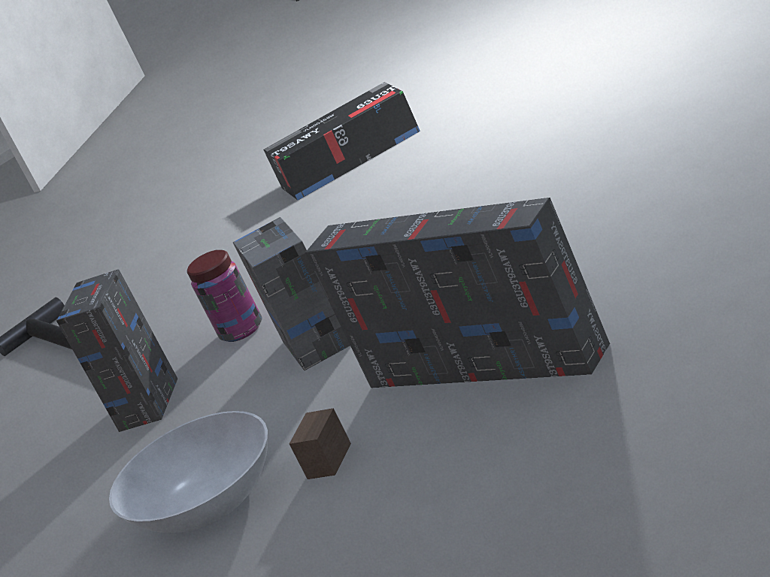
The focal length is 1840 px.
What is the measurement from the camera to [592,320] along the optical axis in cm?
193.9

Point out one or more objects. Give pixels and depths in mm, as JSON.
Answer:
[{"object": "box", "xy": [292, 293], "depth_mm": 2157}]

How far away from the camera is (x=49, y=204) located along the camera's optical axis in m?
3.072

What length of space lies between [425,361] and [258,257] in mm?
255

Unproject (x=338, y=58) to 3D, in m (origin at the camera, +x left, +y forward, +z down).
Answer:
(0.078, 3.119, -0.389)

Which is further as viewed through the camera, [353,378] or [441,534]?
[353,378]

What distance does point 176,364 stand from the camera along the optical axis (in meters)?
2.352

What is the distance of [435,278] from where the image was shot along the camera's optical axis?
6.397 ft

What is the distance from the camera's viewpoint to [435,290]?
1959 millimetres

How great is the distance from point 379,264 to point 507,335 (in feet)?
0.515

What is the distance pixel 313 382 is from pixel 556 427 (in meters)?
0.390

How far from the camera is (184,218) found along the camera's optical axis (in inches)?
109.23

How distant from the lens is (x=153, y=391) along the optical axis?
2234 millimetres

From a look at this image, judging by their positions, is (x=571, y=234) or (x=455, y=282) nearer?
(x=455, y=282)

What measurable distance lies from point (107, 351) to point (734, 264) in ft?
2.435

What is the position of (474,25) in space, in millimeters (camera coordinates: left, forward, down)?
(-146, 2990, -427)

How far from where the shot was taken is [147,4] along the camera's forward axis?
392.2 cm

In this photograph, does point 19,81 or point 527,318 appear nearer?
point 527,318
